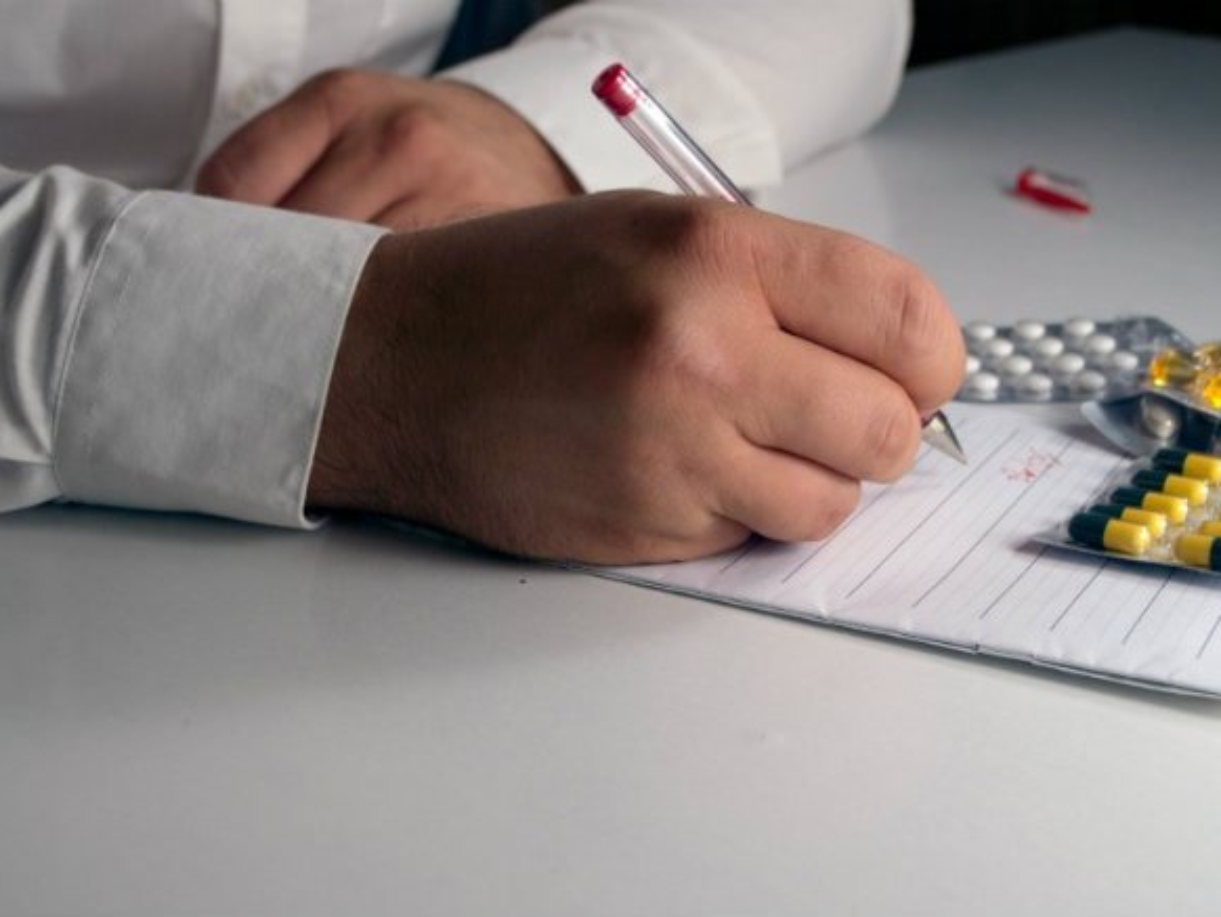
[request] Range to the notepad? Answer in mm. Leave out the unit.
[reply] 605
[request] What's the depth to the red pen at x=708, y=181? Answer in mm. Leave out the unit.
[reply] 658
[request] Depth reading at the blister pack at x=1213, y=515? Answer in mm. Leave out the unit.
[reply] 620
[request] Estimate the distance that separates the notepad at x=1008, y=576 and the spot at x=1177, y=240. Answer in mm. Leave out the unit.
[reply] 273
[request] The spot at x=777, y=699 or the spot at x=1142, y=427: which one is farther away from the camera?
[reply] spot at x=1142, y=427
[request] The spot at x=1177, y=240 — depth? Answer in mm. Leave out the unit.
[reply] 847
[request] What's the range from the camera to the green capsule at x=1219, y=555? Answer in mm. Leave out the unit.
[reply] 594
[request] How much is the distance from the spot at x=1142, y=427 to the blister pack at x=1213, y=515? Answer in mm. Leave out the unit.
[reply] 58
